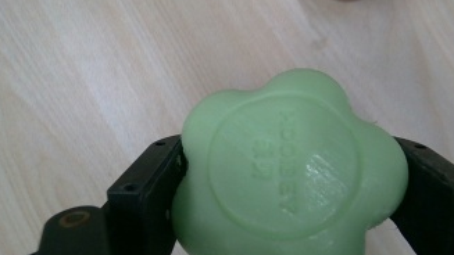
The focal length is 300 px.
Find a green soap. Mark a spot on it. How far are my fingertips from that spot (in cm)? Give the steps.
Where the fingertips would meet: at (278, 149), depth ≈ 11.2 cm
Green soap: at (295, 182), depth ≈ 7.1 cm
Forward = object depth - fingertip depth = 7.1 - 11.2 = -4.1 cm
Right of the fingertips ≈ 0.1 cm
Down from the fingertips ≈ 0.5 cm
Straight-line distance = √(forward² + right² + down²) = √((-4.1)² + 0.1² + 0.5²) = 4.1 cm
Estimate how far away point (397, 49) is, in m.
0.148
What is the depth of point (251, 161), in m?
0.074
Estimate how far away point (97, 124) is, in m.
0.146
